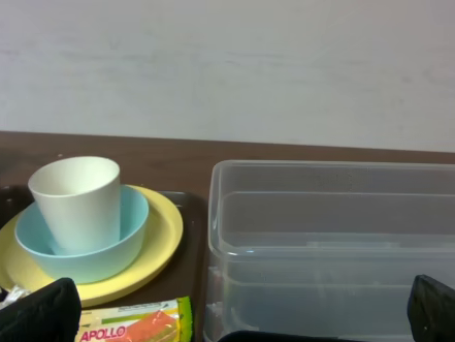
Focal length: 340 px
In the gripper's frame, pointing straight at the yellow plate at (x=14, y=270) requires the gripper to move down.
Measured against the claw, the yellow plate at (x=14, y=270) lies left.
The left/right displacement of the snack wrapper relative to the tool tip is 8.6 centimeters left.
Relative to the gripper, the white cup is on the left.
